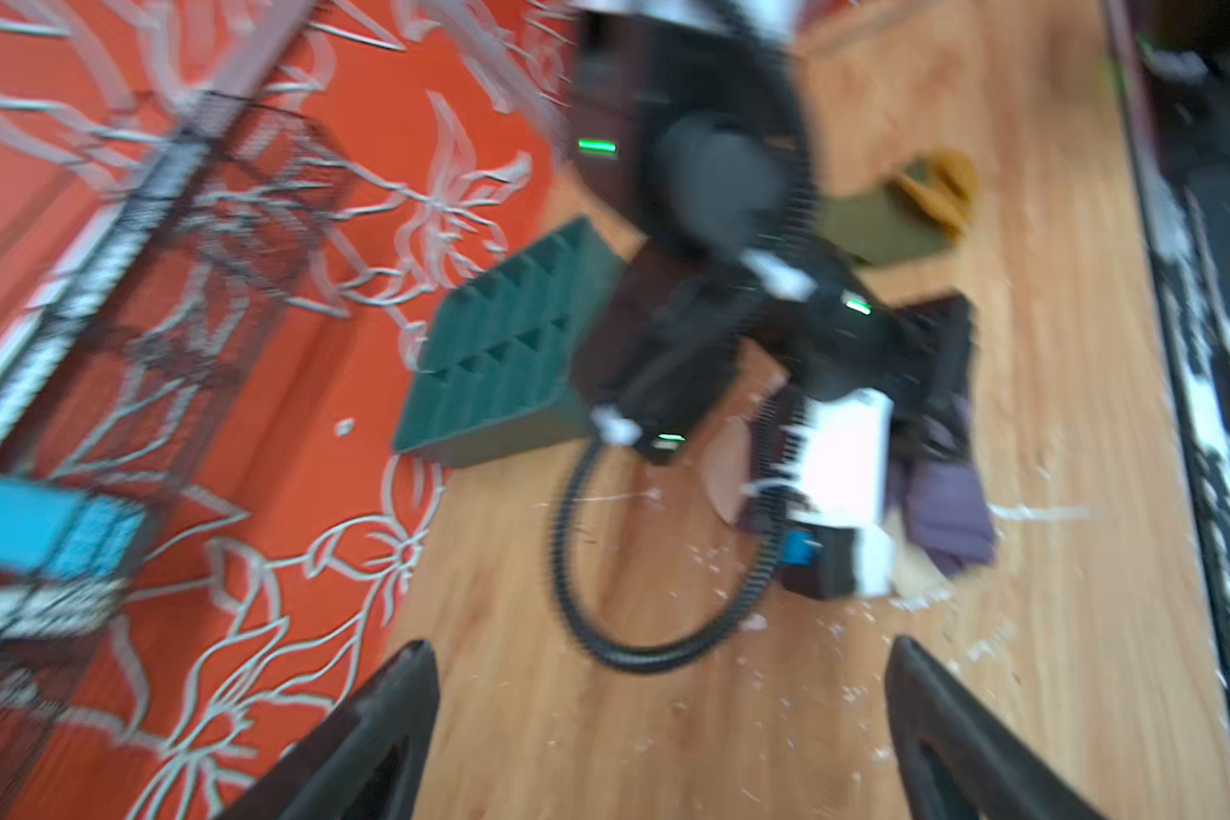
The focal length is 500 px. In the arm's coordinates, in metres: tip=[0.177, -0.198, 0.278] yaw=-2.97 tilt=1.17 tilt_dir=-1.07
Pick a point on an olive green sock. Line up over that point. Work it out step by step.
Olive green sock: pixel (877, 226)
Where the gripper would land: (948, 712)
Offset right in the image ≈ 0.048 m (measured in the arm's xy plane; from this camera angle, the point appears left of the landing spot)
Offset up in the image ≈ 0.318 m
Image right, in the arm's axes = (cos(yaw), sin(yaw)) = (cos(-2.97), sin(-2.97)) = (-0.985, -0.171)
Image up, in the arm's axes = (-sin(yaw), cos(yaw)) = (0.171, -0.985)
Move = offset right × image right + offset up × image up = 0.048 × (-0.985, -0.171) + 0.318 × (0.171, -0.985) = (0.007, -0.321) m
New position = tip + move = (0.177, -0.198) + (0.007, -0.321) = (0.184, -0.519) m
Distance to move = √(0.007² + (-0.321)²) = 0.321 m
Lined up already (within 0.02 m)? 0.321 ≥ 0.02, so no
